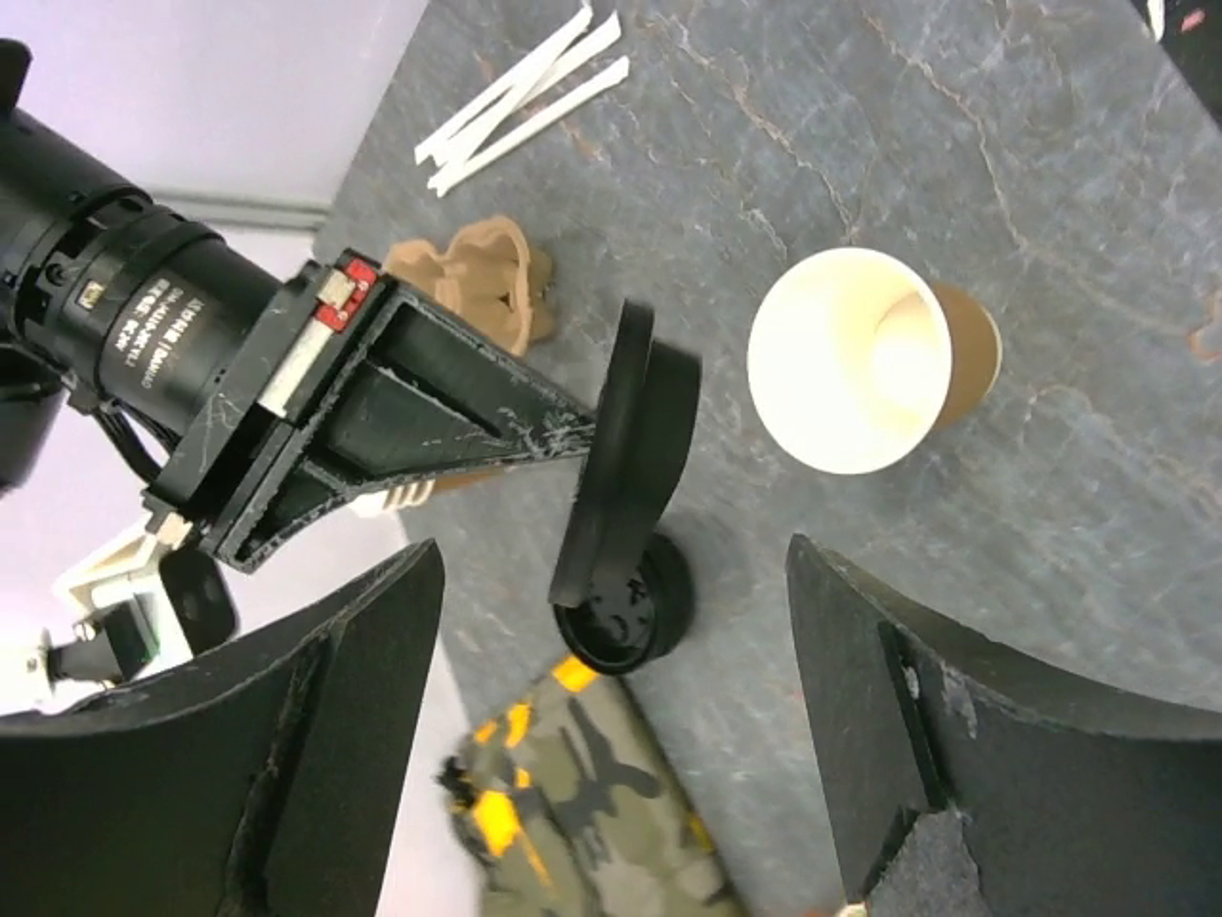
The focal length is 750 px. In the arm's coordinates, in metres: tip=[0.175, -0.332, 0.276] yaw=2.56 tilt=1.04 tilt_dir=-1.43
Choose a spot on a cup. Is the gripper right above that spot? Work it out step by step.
Cup: pixel (640, 430)
Spot straight below the gripper: (1074, 433)
Gap right in the picture ≈ -0.020 m
Gap up in the picture ≈ 0.021 m
Picture right, in the arm's axes = (cos(yaw), sin(yaw)) = (cos(2.56), sin(2.56)) = (-0.836, 0.549)
Picture up, in the arm's axes = (-sin(yaw), cos(yaw)) = (-0.549, -0.836)
Move = gap right × picture right + gap up × picture up = -0.020 × (-0.836, 0.549) + 0.021 × (-0.549, -0.836) = (0.005, -0.029) m
Goal = tip + move = (0.175, -0.332) + (0.005, -0.029) = (0.180, -0.361) m
Length of the move = √(0.005² + (-0.029)²) = 0.029 m
Lined up (within 0.02 m)? 0.029 ≥ 0.02, so no
